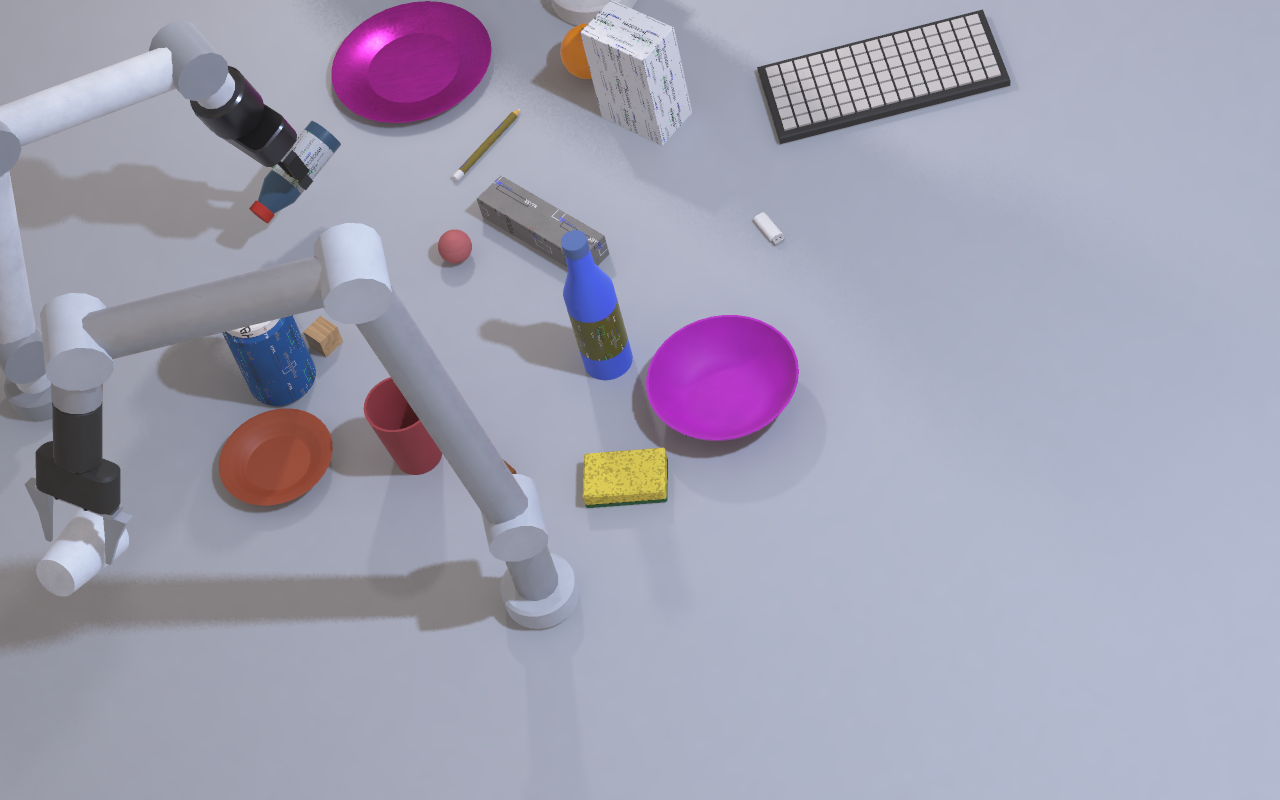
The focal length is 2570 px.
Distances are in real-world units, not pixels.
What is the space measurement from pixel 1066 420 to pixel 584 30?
78.4 centimetres

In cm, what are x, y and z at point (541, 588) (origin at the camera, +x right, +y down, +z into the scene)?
(-11.0, 21.0, 285.7)

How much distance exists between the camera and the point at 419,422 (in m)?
2.956

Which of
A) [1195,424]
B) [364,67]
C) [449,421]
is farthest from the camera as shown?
[364,67]

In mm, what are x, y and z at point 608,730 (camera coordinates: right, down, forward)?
(-34, 361, 2804)

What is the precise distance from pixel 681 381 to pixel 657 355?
44 millimetres

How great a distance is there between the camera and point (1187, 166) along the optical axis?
313.0 cm

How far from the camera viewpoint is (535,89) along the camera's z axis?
338.0cm

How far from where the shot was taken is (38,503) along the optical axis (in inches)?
103.94

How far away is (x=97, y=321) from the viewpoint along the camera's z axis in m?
2.469

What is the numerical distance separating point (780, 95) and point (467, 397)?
57.6 cm

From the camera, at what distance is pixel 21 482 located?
3.136 m

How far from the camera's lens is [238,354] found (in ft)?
10.040

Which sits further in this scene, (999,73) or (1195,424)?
(999,73)

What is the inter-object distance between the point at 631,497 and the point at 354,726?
410mm

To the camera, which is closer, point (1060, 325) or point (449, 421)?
point (449, 421)

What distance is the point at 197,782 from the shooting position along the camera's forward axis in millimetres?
2850
